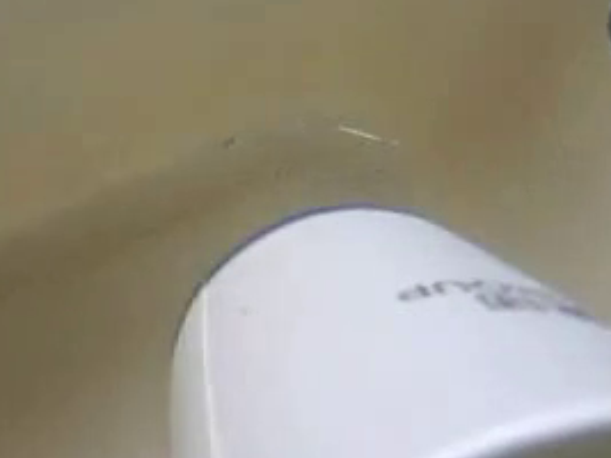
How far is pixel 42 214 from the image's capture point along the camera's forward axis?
0.317 meters

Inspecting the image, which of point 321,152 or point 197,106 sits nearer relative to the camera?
point 197,106

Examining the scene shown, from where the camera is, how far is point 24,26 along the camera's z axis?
214 millimetres

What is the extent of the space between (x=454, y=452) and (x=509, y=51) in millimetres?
223

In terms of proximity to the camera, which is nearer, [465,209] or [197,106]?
[197,106]

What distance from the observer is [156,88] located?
276mm

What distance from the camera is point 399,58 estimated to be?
12.05 inches

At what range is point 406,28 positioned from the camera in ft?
0.952

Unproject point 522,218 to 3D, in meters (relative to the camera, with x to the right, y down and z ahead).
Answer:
(0.064, -0.003, 0.346)

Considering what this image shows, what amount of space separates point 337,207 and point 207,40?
0.340 feet

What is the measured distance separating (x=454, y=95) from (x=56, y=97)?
0.122 meters

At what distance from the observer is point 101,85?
258 mm

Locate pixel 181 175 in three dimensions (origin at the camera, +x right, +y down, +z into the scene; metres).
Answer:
(-0.037, -0.016, 0.337)

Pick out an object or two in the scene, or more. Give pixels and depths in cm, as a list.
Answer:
- white paper cup (445, 447): 8.9 cm

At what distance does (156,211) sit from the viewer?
0.332 meters

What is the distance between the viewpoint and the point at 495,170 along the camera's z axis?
0.344 metres

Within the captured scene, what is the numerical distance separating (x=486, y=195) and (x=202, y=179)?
87mm
